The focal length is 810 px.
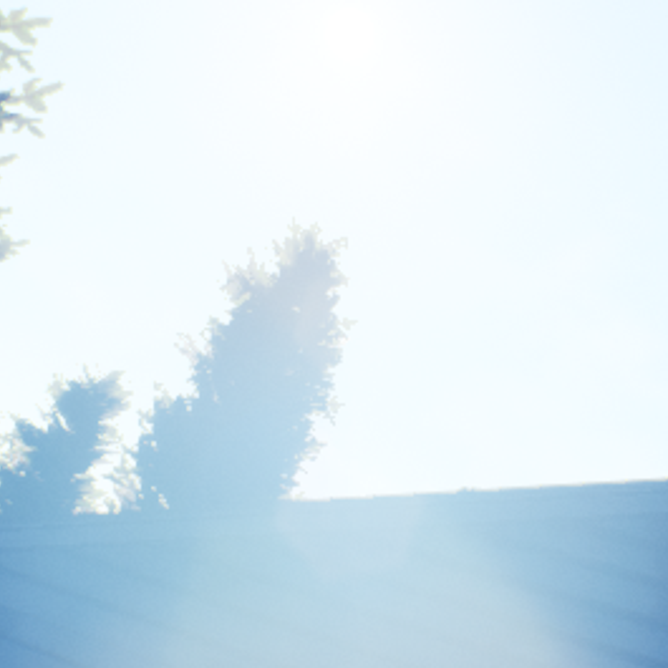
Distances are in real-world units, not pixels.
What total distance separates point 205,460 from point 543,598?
29.0 meters

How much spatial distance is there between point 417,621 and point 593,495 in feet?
5.20

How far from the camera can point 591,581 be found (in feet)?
18.7

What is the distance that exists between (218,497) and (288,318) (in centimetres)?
1034

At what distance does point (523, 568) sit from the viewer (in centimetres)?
583

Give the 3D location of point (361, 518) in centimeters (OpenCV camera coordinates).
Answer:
(21, 136, 573)

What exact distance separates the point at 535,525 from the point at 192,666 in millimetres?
2804

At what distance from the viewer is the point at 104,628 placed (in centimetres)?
618

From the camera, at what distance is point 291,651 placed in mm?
5826

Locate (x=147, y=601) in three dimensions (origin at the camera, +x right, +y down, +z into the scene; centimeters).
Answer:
(-147, 214, 624)

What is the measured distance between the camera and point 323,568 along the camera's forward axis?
6.11 metres

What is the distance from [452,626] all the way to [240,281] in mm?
33722

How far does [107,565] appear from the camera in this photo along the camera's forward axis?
646 cm

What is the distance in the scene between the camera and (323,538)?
246 inches

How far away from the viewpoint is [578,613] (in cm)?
559

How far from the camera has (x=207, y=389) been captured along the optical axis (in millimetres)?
33721

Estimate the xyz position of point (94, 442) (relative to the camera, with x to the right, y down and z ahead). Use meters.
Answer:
(-12.08, 5.72, 40.83)
